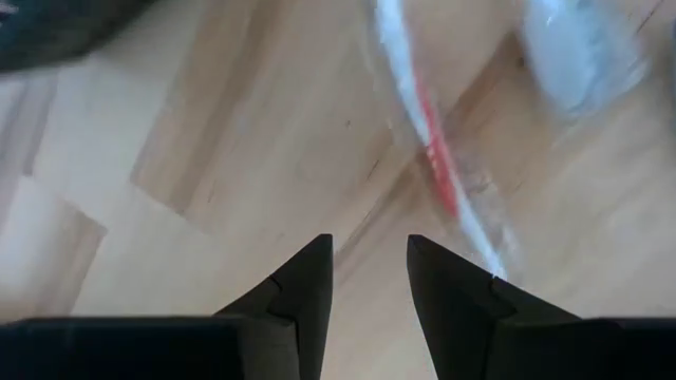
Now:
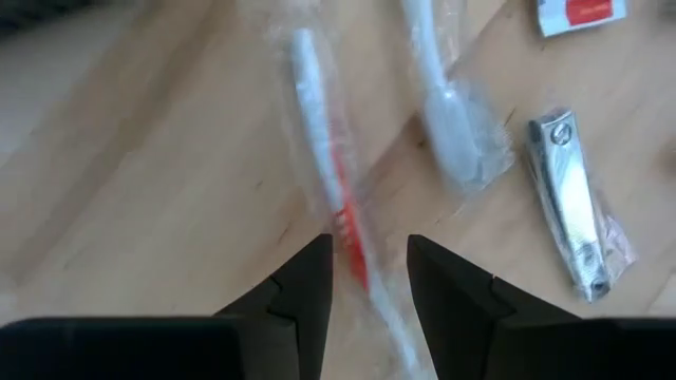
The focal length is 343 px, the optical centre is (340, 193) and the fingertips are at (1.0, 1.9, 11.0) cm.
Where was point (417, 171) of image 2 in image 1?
[517, 93]
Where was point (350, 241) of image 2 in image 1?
[438, 173]
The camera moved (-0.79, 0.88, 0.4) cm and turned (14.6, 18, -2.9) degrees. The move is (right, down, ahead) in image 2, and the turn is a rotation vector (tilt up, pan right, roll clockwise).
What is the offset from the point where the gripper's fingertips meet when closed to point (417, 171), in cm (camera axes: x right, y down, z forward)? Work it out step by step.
Same point in image 1: (517, 93)
Lens distortion: small
With the camera's turn undone = (517, 93) rotated by (-14.6, -18, 2.9) degrees = (394, 194)
Parallax in x = 394 - 417 = -23 px
Pixels from centre = 394 - 340 = 54 px
Depth = (focal length · move right - pixels from centre · move ahead) / parallax = (343 · (-0.79) - 54 · 0.4) / (-23) = (-270.97 - 21.6) / (-23) = -292.57 / (-23) = 12.7 cm
Right of the camera = (x - centre x) · depth / focal length = (417 - 340) · 12.7 / 343 = 2.9 cm
Down from the camera = (y - centre y) · depth / focal length = (171 - 193) · 12.7 / 343 = -0.8 cm
From the fingertips = (right, down, depth) - fingertips = (2.9, -0.8, 12.7) - (1.0, 1.9, 11.0) = (1.9, -2.7, 1.7) cm
Would closing now pinch that exact spot? no
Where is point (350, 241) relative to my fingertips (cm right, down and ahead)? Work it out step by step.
Same point in image 1: (438, 173)
Lens distortion: small
With the camera's turn undone = (438, 173) rotated by (-14.6, -18, 2.9) degrees = (327, 263)
Parallax in x = 327 - 350 = -23 px
Pixels from centre = 327 - 340 = -13 px
Depth = (focal length · move right - pixels from centre · move ahead) / parallax = (343 · (-0.79) - (-13) · 0.4) / (-23) = (-270.97 - (-5.2)) / (-23) = -265.77 / (-23) = 11.6 cm
Right of the camera = (x - centre x) · depth / focal length = (350 - 340) · 11.6 / 343 = 0.3 cm
Down from the camera = (y - centre y) · depth / focal length = (241 - 193) · 11.6 / 343 = 1.6 cm
From the fingertips = (right, down, depth) - fingertips = (0.3, 1.6, 11.6) - (1.0, 1.9, 11.0) = (-0.7, -0.3, 0.6) cm
Would closing now pinch that exact spot? maybe
